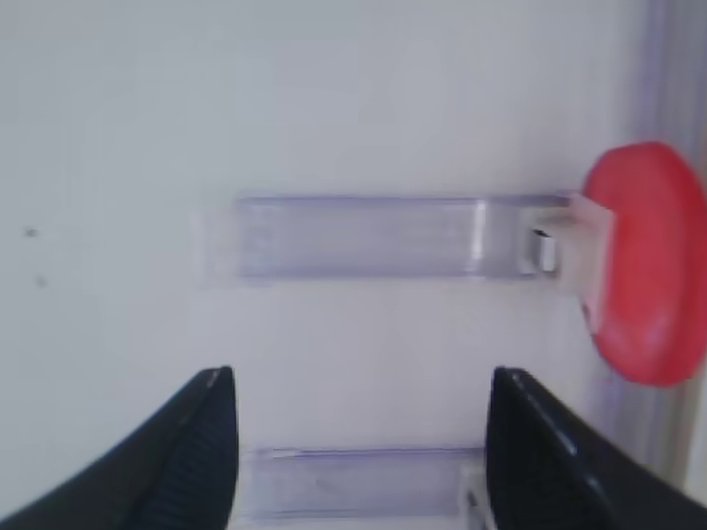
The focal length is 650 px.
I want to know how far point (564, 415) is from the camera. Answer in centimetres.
approximately 9.8 centimetres

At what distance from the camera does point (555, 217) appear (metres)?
approximately 0.237 metres

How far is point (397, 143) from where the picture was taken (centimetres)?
approximately 24.7 centimetres

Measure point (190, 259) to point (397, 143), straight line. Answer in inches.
approximately 3.7 inches

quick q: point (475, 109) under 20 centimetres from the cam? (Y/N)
N

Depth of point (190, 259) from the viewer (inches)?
approximately 10.1 inches

